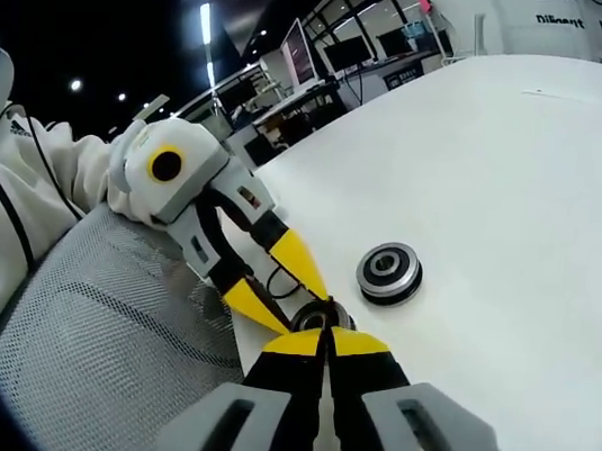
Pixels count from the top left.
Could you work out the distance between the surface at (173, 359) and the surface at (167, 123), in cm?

18.9cm

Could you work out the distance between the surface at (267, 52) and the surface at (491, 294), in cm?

599.2cm

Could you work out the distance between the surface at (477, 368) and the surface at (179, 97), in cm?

603.6cm

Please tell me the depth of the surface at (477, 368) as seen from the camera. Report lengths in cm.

8.0cm

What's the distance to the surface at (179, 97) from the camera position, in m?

4.419m

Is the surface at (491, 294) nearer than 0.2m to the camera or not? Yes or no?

Yes

